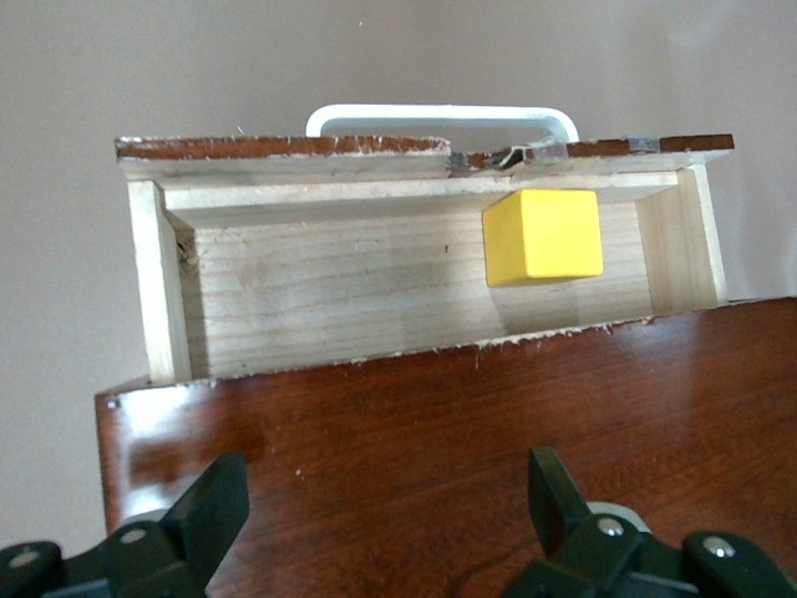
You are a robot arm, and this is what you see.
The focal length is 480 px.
Input: If you cropped inward from the left edge of this photo, which would be cut off first, the white bar handle or the block near column 541, row 231?
Output: the white bar handle
Input: The block near column 541, row 231 would linger in the frame longest under a pan in which direction, left or right?
Output: right
